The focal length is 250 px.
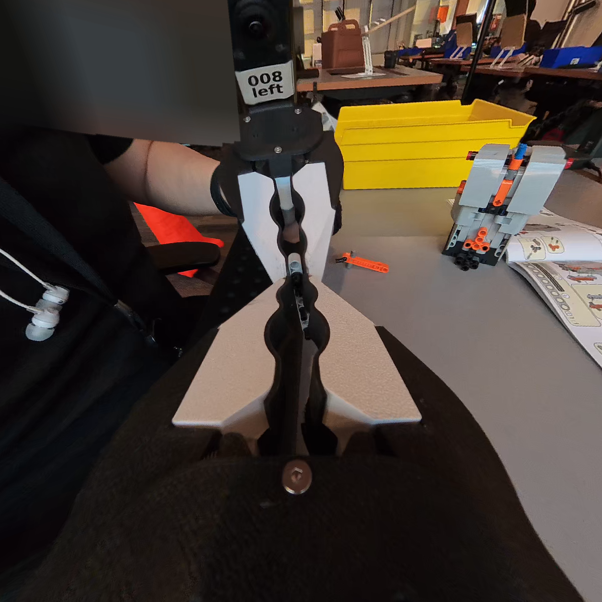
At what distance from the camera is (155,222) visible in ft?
4.119

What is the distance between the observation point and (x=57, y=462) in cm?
16.8

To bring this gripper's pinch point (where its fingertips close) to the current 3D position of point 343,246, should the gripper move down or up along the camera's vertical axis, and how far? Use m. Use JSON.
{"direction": "up", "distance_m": 0.060}

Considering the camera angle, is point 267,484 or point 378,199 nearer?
point 267,484

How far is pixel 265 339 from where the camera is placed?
0.090m

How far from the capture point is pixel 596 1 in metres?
4.093

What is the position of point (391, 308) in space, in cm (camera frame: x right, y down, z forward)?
(9.1, 0.8, 25.4)

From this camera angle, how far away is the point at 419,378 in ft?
0.247

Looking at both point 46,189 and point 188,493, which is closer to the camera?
point 188,493

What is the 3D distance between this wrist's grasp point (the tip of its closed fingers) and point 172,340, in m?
0.160

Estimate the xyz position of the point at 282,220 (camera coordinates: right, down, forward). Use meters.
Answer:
(-0.018, -0.075, 0.237)

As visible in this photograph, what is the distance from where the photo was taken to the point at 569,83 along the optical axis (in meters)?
1.898

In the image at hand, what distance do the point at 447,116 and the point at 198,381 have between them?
2.332 ft

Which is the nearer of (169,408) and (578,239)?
(169,408)

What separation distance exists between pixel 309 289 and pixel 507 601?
0.101 metres

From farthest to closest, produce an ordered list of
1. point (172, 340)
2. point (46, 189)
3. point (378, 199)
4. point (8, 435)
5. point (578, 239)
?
point (378, 199), point (578, 239), point (172, 340), point (46, 189), point (8, 435)

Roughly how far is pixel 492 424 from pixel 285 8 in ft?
0.916

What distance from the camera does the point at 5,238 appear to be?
155 mm

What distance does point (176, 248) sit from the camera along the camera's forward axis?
0.517m

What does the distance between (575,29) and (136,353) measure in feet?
26.933

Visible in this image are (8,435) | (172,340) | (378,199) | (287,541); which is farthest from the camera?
(378,199)

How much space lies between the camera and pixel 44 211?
0.180 m

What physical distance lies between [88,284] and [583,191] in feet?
2.249

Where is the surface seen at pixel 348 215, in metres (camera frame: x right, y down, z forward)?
(0.076, -0.137, 0.405)

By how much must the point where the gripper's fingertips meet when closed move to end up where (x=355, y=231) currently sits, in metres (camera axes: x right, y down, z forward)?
(0.081, -0.087, 0.214)

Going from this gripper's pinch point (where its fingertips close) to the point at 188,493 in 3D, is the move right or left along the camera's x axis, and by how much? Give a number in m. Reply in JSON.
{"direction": "left", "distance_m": 0.020}

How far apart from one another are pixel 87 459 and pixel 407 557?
23.2cm
